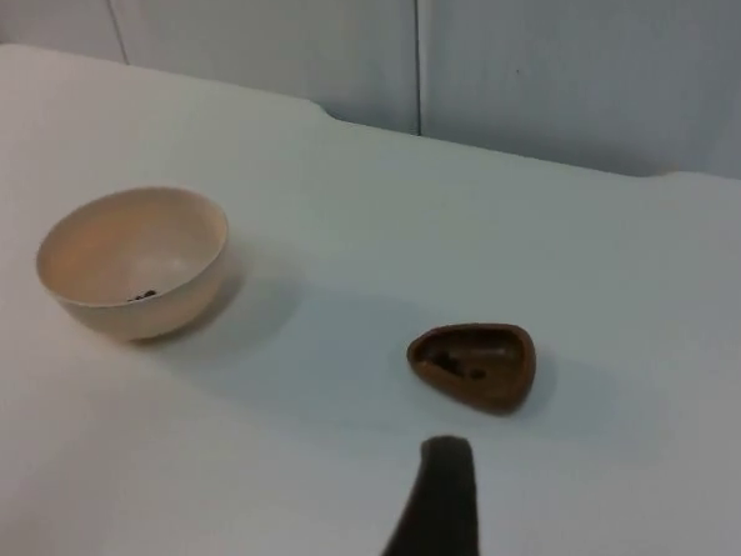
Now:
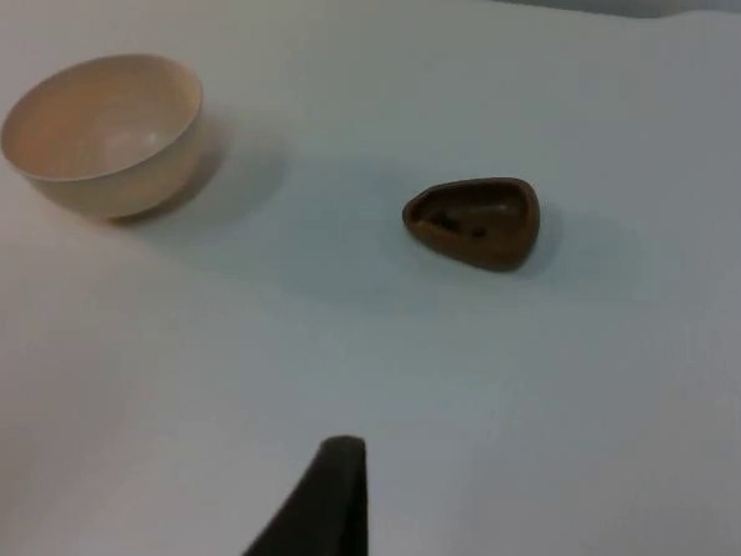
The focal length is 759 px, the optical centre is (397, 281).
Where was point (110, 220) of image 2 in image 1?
[132, 341]
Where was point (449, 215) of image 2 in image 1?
[450, 356]
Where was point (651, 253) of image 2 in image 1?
[639, 405]
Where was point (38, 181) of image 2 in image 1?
[69, 305]
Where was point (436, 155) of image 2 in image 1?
[441, 295]
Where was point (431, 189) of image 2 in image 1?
[434, 331]
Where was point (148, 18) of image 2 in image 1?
[180, 147]
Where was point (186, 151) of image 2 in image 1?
[209, 282]
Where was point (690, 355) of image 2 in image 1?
[674, 511]
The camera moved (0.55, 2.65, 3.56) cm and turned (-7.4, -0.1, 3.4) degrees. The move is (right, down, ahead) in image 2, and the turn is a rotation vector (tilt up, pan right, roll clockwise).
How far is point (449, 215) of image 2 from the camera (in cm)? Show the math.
Match in image 1: (450, 356)
Lens distortion: small
Corrected for the turn = (450, 356) rotated by (7.4, 0.1, -3.4) degrees = (453, 254)
Disparity in y = 254 - 215 = 39 px
Pixels from centre = 254 - 281 = -27 px
Depth = (focal length * move down - pixels from centre * move ahead) / disparity = (759 * 2.65 - (-27) * 3.56) / 39 = (2011.35 - (-96.12)) / 39 = 2107.47 / 39 = 54.0 cm
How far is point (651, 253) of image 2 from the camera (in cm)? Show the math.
Match in image 1: (639, 405)
Lens distortion: small
Corrected for the turn = (639, 405) rotated by (7.4, 0.1, -3.4) degrees = (642, 292)
Disparity in y = 292 - 253 = 39 px
Pixels from centre = 292 - 281 = 11 px
Depth = (focal length * move down - pixels from centre * move ahead) / disparity = (759 * 2.65 - 11 * 3.56) / 39 = (2011.35 - 39.16) / 39 = 1972.19 / 39 = 50.6 cm
